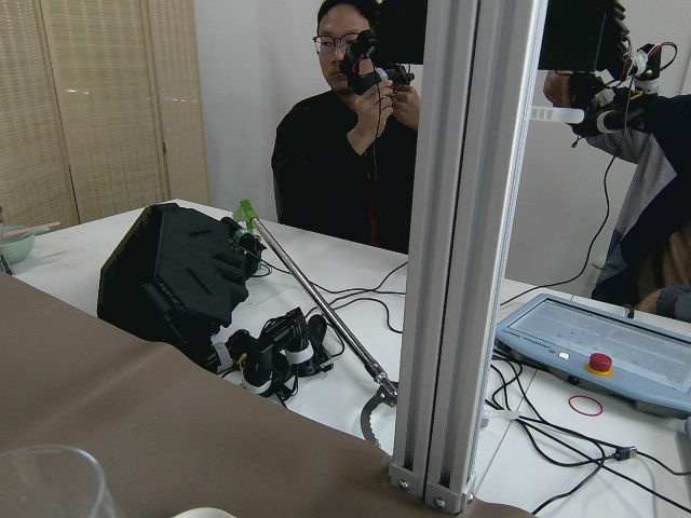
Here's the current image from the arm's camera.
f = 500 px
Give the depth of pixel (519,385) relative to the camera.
0.738 m

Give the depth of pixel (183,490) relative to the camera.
0.421 m

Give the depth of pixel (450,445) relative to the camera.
0.384 m

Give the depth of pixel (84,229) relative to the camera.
1.294 m

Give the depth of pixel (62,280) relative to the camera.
1.011 m

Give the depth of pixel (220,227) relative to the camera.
0.891 m

